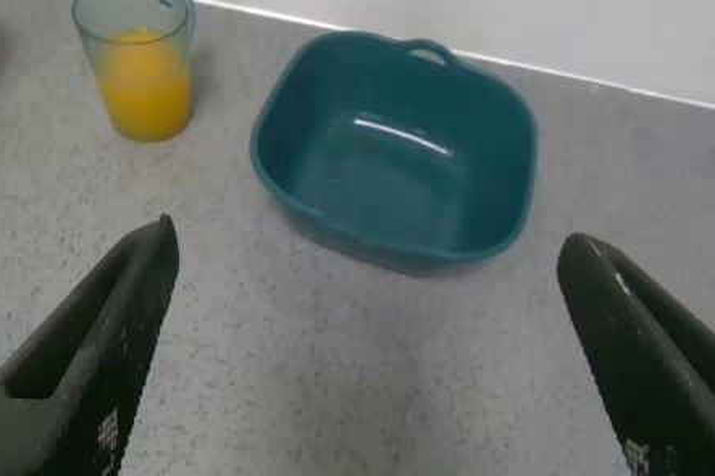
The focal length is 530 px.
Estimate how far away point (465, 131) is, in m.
0.482
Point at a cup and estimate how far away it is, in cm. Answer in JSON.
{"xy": [136, 58], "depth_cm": 38.8}
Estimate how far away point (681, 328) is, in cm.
9.0
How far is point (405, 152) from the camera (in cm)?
50.1
